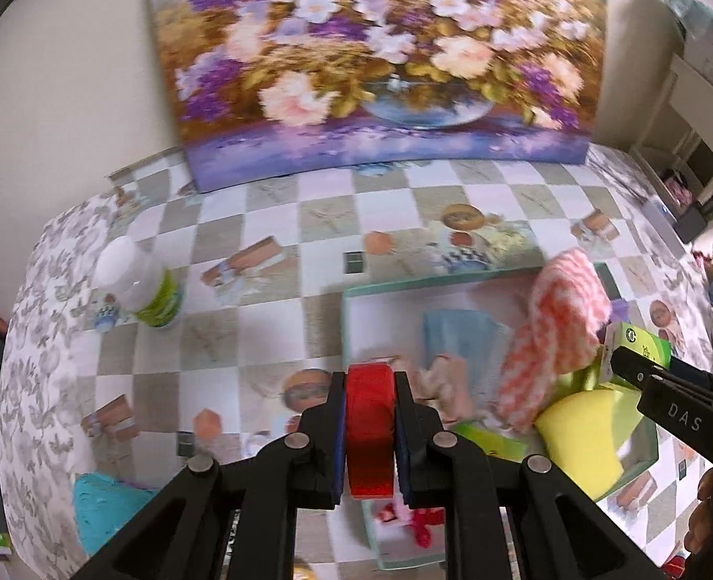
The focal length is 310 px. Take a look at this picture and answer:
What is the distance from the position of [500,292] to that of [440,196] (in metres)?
0.138

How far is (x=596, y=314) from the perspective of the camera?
229 mm

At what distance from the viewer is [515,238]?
12.45 inches

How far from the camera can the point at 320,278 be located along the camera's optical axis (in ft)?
0.999

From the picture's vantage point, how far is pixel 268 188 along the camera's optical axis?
1.214 feet

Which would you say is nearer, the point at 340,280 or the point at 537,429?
the point at 537,429

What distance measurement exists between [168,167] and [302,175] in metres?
0.219

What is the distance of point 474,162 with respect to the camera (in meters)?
0.378

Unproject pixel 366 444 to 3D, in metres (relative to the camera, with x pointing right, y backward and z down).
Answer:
(0.003, -0.090, 0.049)

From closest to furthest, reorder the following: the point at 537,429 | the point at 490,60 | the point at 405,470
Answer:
the point at 405,470, the point at 537,429, the point at 490,60

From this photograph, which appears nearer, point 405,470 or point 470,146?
point 405,470

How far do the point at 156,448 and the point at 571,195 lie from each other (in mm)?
589

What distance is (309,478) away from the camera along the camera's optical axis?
0.209ft

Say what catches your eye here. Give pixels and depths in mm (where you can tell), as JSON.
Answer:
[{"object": "red ring", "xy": [370, 430]}, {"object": "checkered counter", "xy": [276, 207], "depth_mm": 352}]

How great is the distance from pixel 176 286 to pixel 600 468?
1.402 feet

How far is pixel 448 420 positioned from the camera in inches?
7.68

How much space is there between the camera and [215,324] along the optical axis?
28.7 centimetres

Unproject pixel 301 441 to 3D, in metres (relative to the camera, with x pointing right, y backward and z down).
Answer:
(-0.014, -0.072, 0.038)
